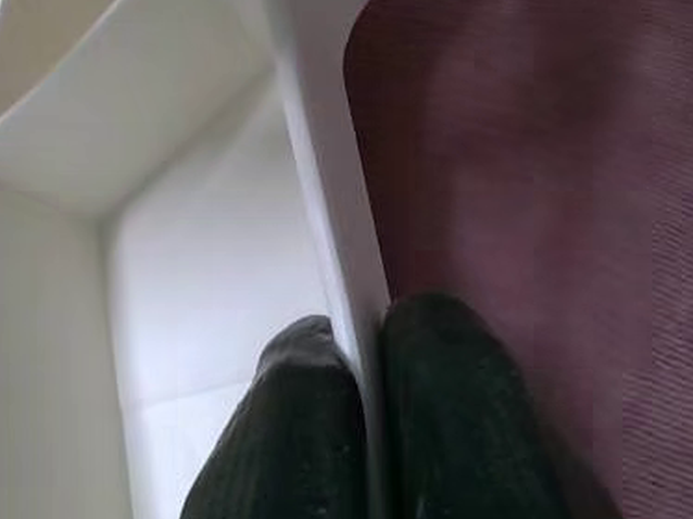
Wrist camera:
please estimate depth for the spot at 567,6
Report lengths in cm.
approximately 14.6 centimeters

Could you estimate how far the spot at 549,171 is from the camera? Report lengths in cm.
approximately 13.9 centimeters

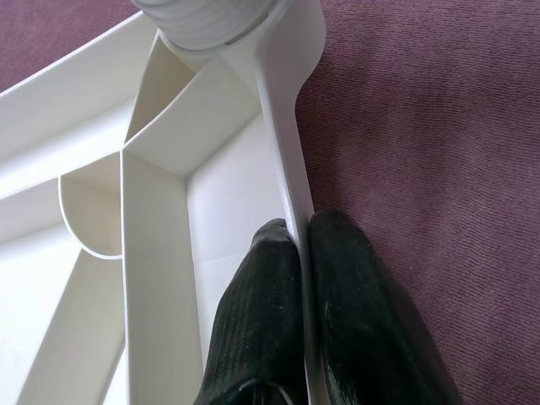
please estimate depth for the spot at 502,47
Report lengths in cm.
approximately 13.4 centimeters

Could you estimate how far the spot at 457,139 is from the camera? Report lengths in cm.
approximately 13.1 centimeters

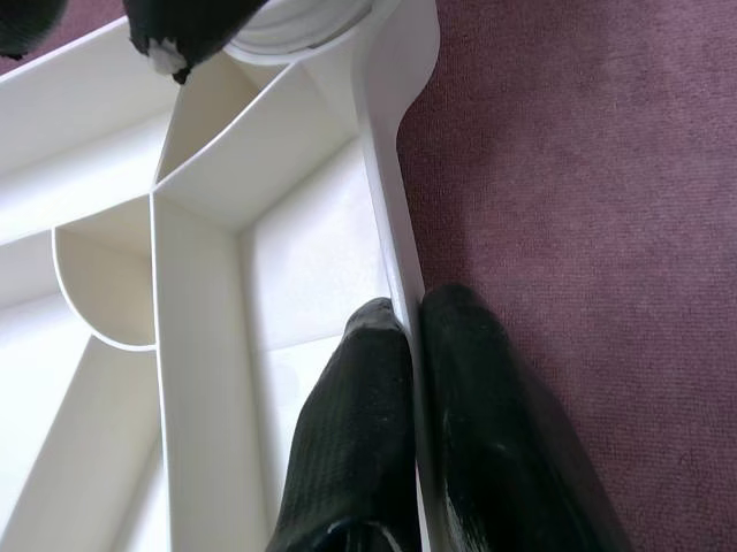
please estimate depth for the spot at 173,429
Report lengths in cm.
approximately 11.9 centimeters

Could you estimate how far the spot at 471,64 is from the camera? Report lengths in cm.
approximately 15.4 centimeters

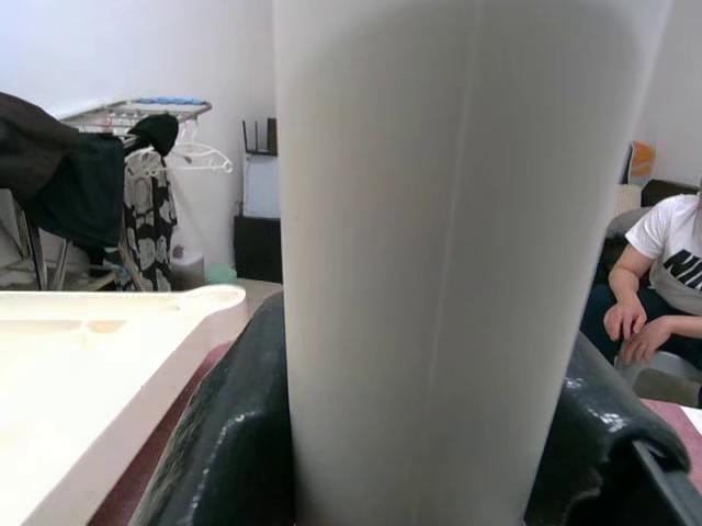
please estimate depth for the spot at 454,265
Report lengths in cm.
approximately 6.4 centimeters

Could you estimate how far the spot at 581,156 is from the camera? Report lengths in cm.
approximately 6.2 centimeters

